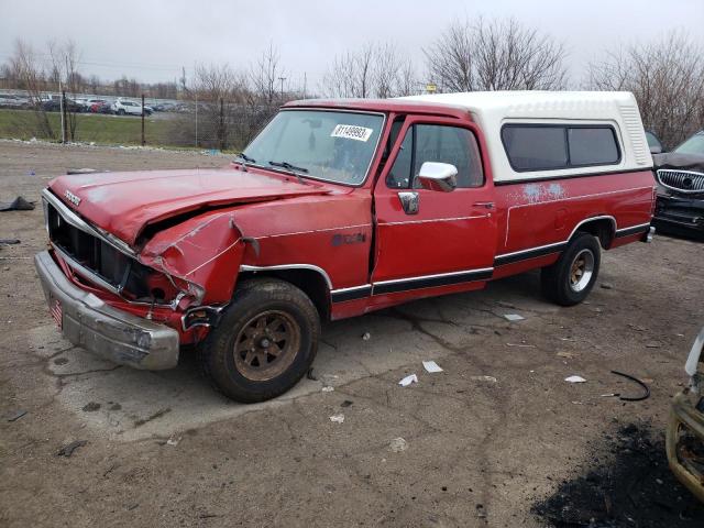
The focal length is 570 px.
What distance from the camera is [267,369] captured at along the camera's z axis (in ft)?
12.3

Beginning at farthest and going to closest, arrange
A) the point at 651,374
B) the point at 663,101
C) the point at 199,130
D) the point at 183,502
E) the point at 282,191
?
the point at 199,130 → the point at 663,101 → the point at 651,374 → the point at 282,191 → the point at 183,502

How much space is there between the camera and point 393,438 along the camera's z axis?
346 centimetres

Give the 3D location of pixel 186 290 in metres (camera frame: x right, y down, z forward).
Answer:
(-0.92, 0.15, 3.17)

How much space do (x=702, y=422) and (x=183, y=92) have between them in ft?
78.4

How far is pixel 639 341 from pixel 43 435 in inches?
190

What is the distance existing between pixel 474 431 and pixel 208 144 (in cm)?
2064

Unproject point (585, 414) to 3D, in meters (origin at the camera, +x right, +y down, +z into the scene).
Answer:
(1.58, 1.01, 3.87)

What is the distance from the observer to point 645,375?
4.52 metres

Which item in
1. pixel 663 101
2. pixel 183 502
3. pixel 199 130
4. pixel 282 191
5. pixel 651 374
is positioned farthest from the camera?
pixel 199 130

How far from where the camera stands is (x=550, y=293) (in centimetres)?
605

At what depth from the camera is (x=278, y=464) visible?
124 inches

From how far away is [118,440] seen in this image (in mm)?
3283

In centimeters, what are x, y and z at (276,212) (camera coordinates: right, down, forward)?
(-46, -31, 350)

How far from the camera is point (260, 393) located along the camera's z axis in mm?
3703

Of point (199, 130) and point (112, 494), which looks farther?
point (199, 130)

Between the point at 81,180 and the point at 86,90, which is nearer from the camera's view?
the point at 81,180

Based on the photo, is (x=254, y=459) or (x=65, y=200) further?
(x=65, y=200)

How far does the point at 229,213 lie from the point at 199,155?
16.2 m

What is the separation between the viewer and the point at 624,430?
367 centimetres

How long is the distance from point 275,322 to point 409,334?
1.70 meters

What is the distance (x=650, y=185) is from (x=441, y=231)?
11.2ft

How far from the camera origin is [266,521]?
2.73m
